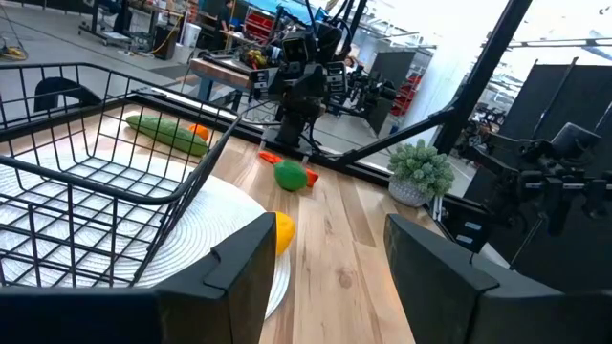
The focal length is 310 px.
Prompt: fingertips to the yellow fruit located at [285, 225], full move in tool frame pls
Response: 3.8 cm to the left, 12.9 cm down, 23.4 cm forward

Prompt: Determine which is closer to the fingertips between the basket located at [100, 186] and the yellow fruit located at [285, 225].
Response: the basket

